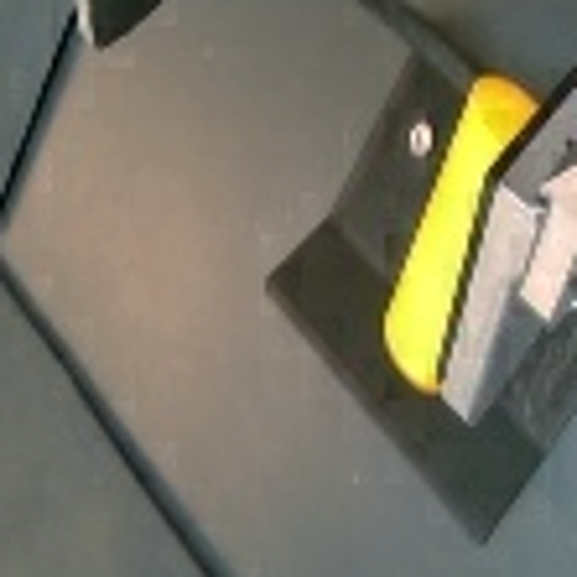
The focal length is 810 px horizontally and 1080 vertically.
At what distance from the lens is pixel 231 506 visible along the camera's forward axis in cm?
40.6

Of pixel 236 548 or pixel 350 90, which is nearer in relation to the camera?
pixel 350 90

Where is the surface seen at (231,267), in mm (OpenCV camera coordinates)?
(-28, -8, 400)

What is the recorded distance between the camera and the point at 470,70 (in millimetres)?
284

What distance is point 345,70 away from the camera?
36.7 cm

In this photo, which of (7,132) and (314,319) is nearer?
(314,319)

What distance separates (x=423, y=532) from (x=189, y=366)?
0.437ft

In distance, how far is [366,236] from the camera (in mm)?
358

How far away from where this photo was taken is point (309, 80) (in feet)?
1.231

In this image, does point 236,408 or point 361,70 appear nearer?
point 361,70

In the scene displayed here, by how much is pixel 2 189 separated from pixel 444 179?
0.283 m

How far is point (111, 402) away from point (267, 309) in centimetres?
10.7

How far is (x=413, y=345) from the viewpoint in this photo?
32.0cm

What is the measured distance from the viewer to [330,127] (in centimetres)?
37.2

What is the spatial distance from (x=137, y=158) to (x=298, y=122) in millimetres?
95

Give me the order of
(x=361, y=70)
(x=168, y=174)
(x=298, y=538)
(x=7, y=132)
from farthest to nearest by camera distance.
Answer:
1. (x=7, y=132)
2. (x=168, y=174)
3. (x=298, y=538)
4. (x=361, y=70)

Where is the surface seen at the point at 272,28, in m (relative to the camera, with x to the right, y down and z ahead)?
(-0.008, -0.091, 0.383)

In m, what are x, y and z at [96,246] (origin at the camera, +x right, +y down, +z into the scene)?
(-0.105, -0.017, 0.439)

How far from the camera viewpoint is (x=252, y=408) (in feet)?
1.306

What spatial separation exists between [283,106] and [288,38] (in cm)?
2.3

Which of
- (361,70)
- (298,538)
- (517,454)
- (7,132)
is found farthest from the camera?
(7,132)

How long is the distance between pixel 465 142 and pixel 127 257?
219mm

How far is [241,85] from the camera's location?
39.2 cm
